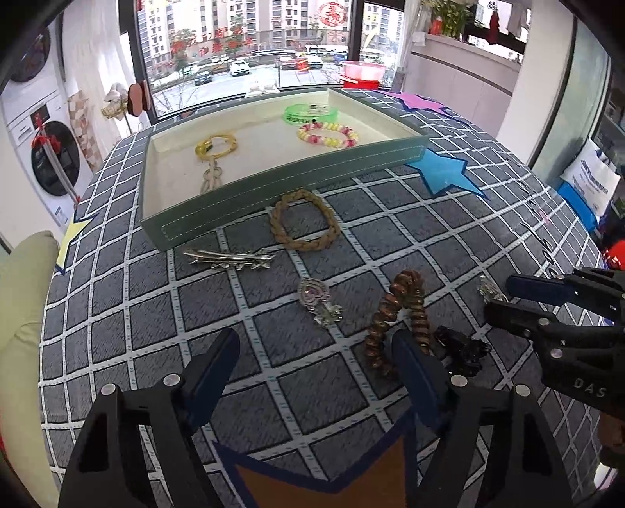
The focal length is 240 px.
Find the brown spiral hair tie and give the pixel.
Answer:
[399,313]

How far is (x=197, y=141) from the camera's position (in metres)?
0.258

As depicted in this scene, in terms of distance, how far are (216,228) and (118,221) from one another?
0.124 meters

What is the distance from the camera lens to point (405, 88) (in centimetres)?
164.1

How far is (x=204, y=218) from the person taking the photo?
0.159 meters

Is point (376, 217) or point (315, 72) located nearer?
point (376, 217)

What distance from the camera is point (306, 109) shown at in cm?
28.8

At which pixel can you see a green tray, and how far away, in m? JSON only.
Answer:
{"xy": [281, 176], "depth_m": 0.168}

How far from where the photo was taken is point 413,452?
0.090 m

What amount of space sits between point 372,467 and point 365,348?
67mm

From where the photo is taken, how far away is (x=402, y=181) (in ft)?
0.707

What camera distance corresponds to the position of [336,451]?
0.093 m

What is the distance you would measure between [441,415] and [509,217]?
0.246m

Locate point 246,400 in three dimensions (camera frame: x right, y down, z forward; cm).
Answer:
(-3.5, 6.8, 10.7)

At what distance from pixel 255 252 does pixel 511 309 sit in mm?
173

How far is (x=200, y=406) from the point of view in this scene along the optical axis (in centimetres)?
6.6

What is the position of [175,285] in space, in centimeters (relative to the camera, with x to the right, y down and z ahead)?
(-9.4, 1.2, 14.3)

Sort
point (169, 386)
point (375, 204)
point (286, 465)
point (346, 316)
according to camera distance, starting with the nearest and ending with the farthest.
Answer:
point (169, 386), point (286, 465), point (346, 316), point (375, 204)

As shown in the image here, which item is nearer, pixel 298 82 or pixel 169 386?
pixel 169 386
